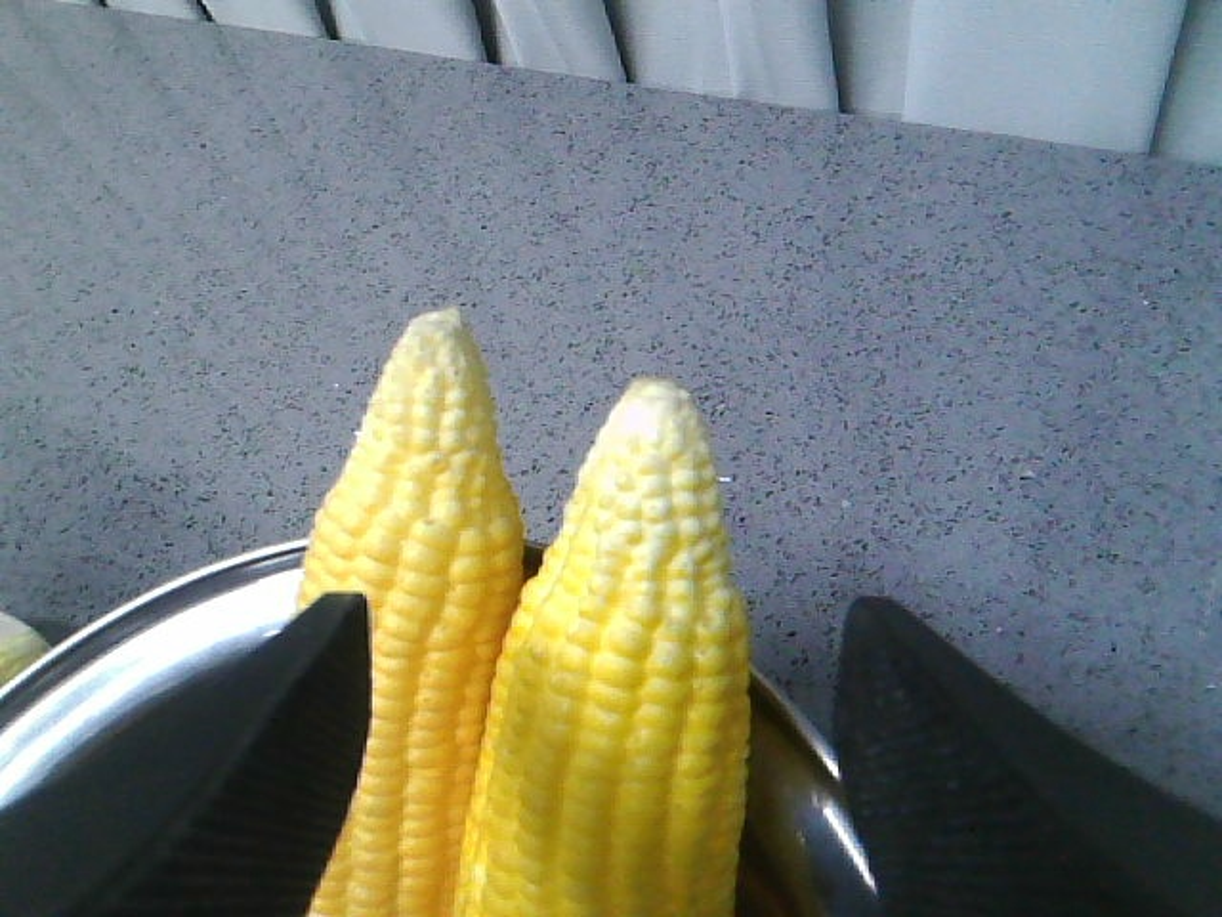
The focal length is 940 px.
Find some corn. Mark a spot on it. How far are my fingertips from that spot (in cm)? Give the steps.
Where the fingertips would meet: at (610, 661), depth ~ 12.0 cm
Corn: at (608, 791), depth ~ 13.5 cm
Ahead = object depth - fingertip depth = 13.5 - 12.0 = 1.5 cm
Right of the fingertips ~ 0.0 cm
Down from the fingertips ~ 2.2 cm
Total distance = sqrt(ahead**2 + right**2 + down**2) = sqrt(1.5**2 + 0.0**2 + 2.2**2) = 2.7 cm
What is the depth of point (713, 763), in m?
0.137
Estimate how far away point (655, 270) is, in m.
0.412
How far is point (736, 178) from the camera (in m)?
0.430
